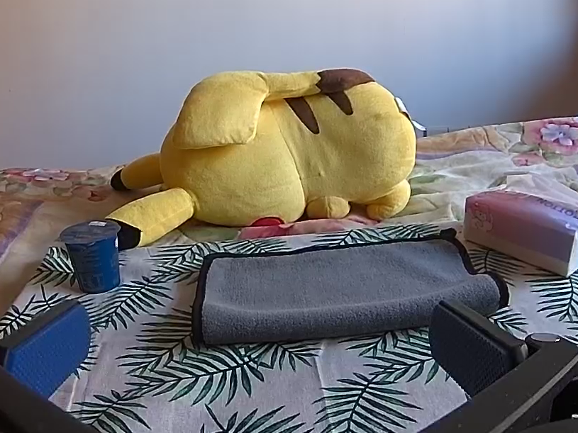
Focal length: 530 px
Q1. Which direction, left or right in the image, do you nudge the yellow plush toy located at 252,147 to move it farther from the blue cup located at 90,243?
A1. Right

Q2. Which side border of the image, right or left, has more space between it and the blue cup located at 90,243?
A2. Right

